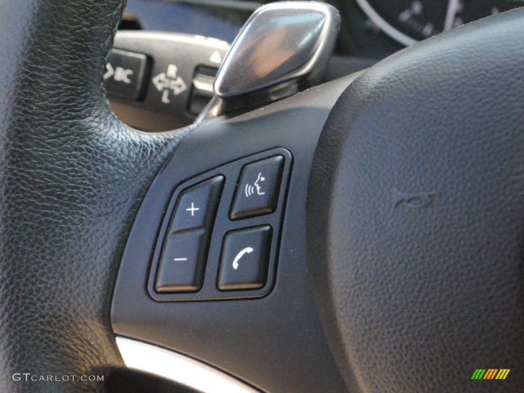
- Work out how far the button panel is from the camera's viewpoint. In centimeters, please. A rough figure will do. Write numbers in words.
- Thirty-two centimetres.
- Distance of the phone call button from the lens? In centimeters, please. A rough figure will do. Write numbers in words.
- Thirty-one centimetres.
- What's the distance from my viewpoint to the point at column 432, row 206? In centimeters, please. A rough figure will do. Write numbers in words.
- Twenty-seven centimetres.
